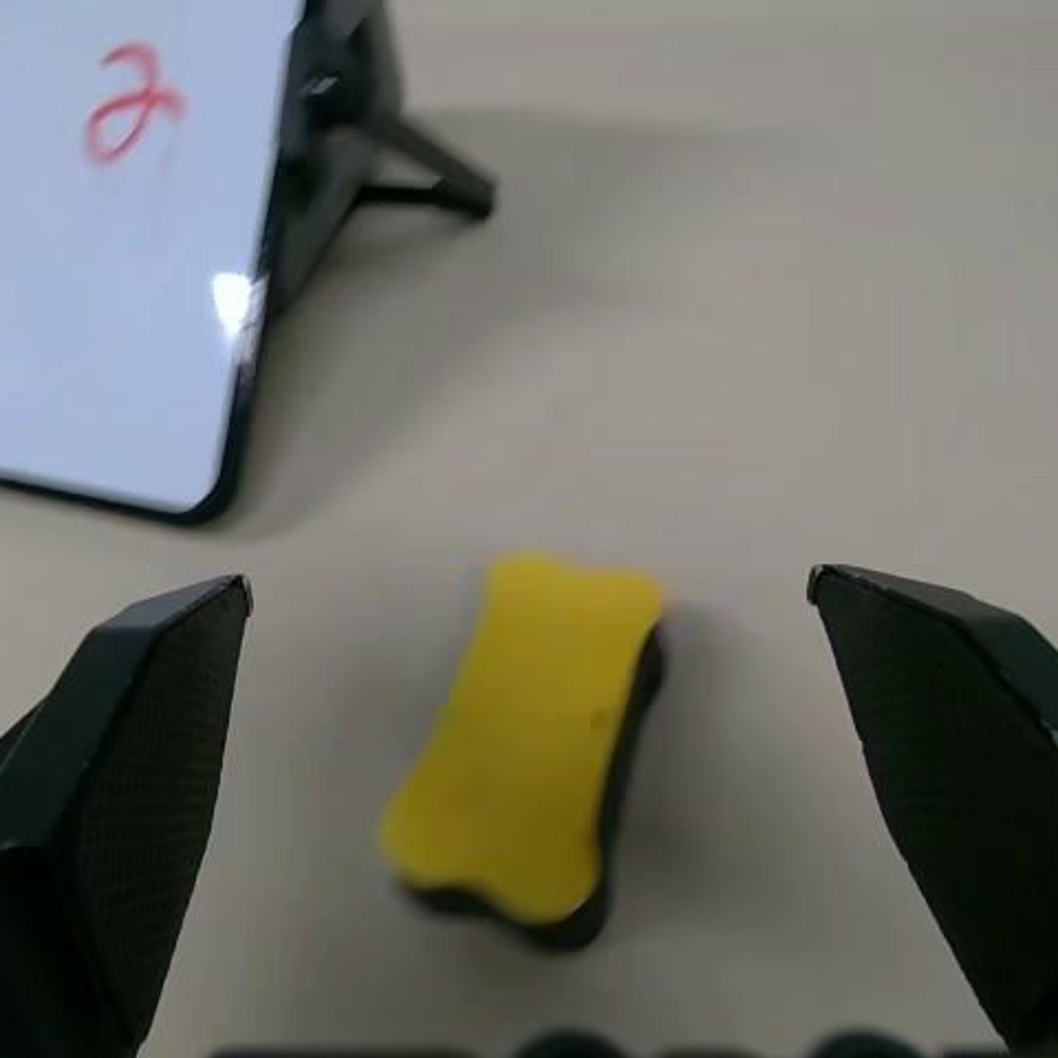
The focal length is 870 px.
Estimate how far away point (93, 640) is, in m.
0.075
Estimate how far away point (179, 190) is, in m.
0.213
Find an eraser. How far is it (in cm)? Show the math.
Location: (530, 750)
Edge pixels: (483, 914), (566, 565)
Size in the image = sqrt((566 - 483)^2 + (914 - 565)^2) = 359 px
True size: about 6.3 cm
Depth = focal length * true size / size in the image = 870 * 6.3 / 359 = 15.3 cm
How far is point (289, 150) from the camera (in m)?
0.204
